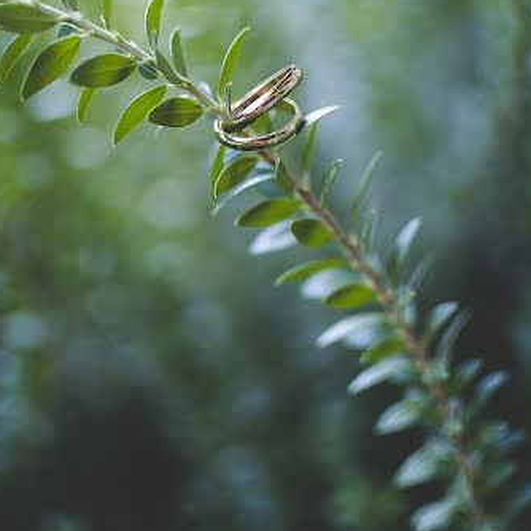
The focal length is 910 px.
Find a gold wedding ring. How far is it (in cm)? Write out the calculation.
Position in the image: (264, 139)
Edges: (221, 142), (302, 120)
Size in the image = sqrt((302 - 221)**2 + (142 - 120)**2) = 84 px
True size ~ 1.9 cm
Depth = focal length * true size / size in the image = 910 * 1.9 / 84 = 20.6 cm
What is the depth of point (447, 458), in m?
0.277
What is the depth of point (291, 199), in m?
0.241
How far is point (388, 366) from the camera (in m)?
0.263
